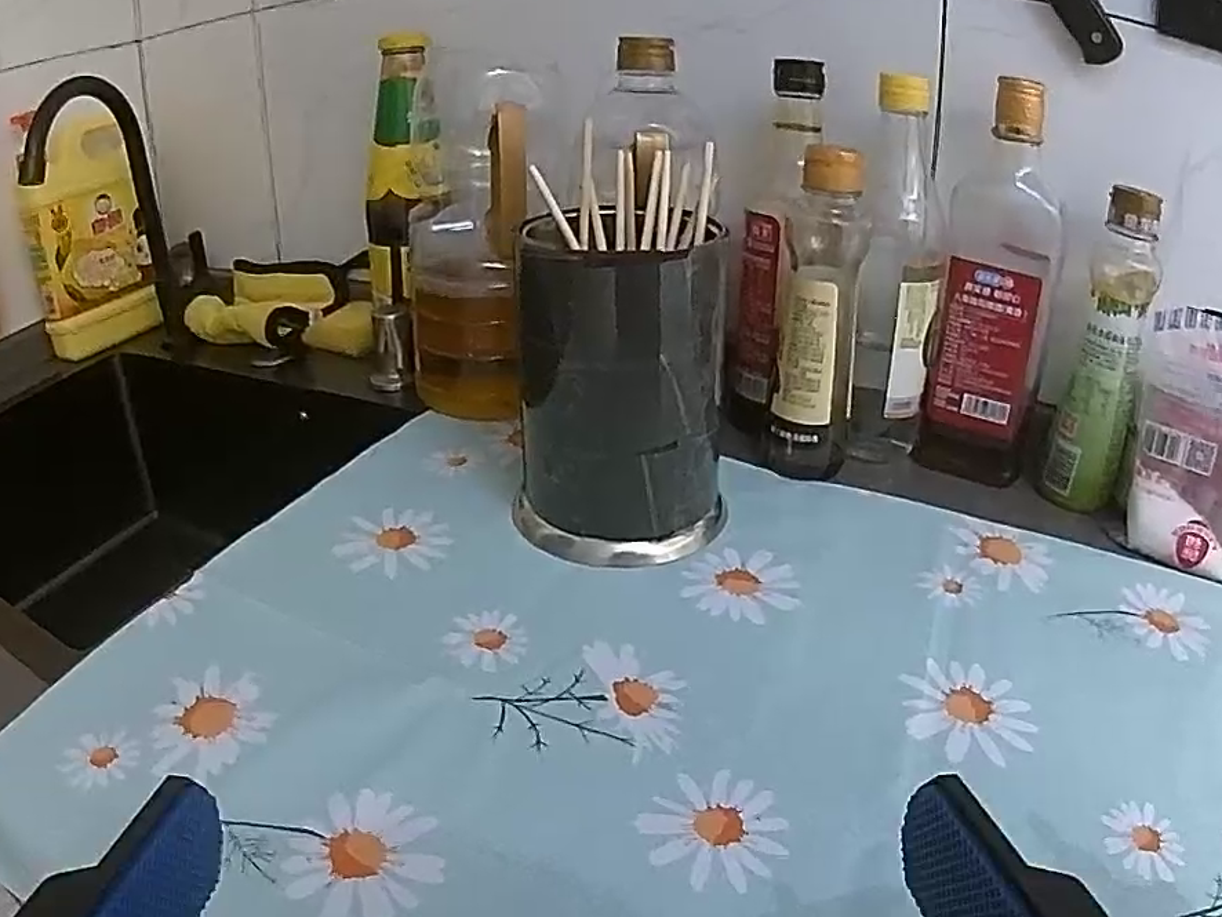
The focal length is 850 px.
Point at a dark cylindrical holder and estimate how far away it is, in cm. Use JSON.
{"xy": [617, 330], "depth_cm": 37.2}
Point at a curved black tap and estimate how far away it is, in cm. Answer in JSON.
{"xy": [65, 93], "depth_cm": 52.1}
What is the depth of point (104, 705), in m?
0.349
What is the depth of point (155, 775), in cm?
31.7
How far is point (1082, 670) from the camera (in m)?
0.353
